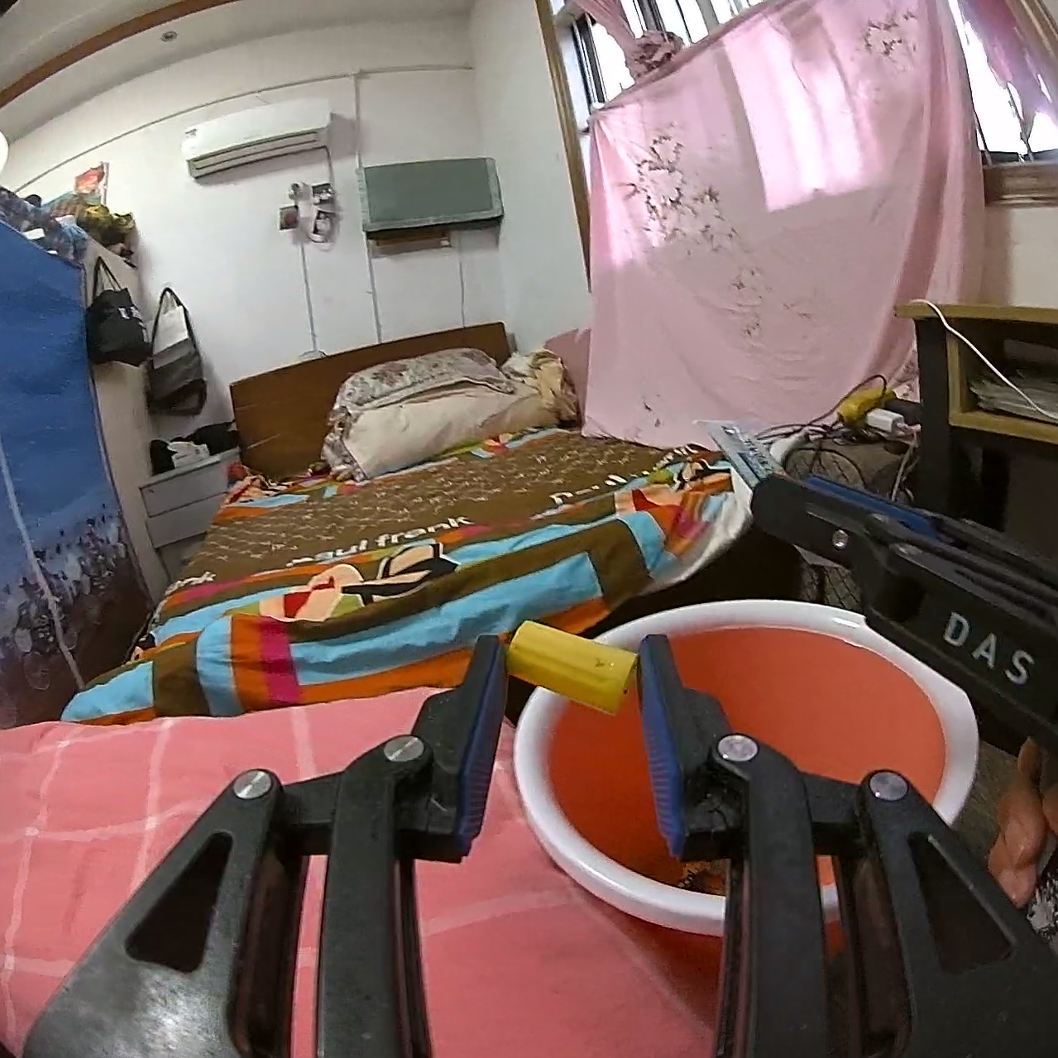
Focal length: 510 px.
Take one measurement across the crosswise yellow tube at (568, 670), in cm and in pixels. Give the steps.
True size: about 1.6 cm
Opposite edges: (560, 695), (580, 637)
Apparent size = sqrt((580 - 560)^2 + (695 - 637)^2) = 61 px
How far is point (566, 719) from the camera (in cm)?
31.1
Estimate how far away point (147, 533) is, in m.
1.561
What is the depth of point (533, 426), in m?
2.086
